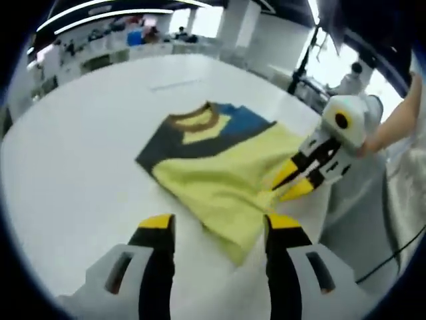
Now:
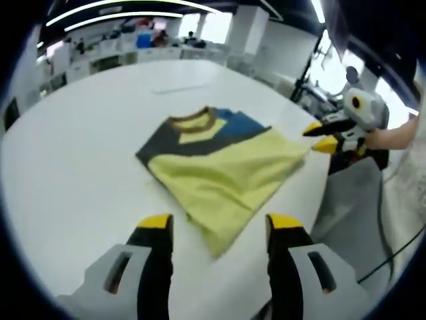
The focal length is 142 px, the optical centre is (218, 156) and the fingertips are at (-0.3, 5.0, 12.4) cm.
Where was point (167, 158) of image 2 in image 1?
[172, 162]
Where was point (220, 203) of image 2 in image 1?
[231, 205]
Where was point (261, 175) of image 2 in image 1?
[272, 173]
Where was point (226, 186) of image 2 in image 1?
[236, 187]
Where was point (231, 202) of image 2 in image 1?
[244, 205]
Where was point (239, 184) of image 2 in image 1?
[250, 184]
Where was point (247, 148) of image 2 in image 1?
[256, 145]
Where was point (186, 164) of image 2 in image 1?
[192, 167]
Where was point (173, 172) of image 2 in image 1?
[180, 177]
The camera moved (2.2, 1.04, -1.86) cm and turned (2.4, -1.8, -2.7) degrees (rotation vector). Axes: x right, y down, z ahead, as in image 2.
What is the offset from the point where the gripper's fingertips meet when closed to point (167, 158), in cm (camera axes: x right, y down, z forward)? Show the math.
In image 1: (172, 162)
Lens distortion: too large to triangulate
Depth by eye ≈ 20.2 cm
Right of the camera ≈ -7.6 cm
Down from the camera ≈ 0.3 cm
From the fingertips = (right, down, depth) - fingertips = (-7.6, 0.3, 20.2) - (-0.3, 5.0, 12.4) = (-7.3, -4.7, 7.8) cm
Between the fingers? no
